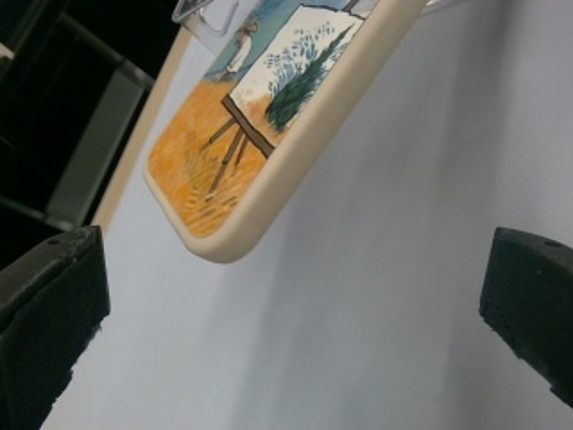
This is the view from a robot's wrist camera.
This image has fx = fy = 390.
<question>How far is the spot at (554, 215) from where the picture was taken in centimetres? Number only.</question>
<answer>15.3</answer>
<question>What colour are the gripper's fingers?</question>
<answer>The gripper's fingers are black.</answer>
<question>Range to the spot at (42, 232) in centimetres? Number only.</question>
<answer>145.3</answer>
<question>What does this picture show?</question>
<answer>A phone case decorated with a painted scene of an easel in a field is seen above a pale surface, with the two dark fingers of a gripper at the sides of the view.</answer>
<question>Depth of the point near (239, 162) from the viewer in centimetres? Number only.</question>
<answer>11.2</answer>
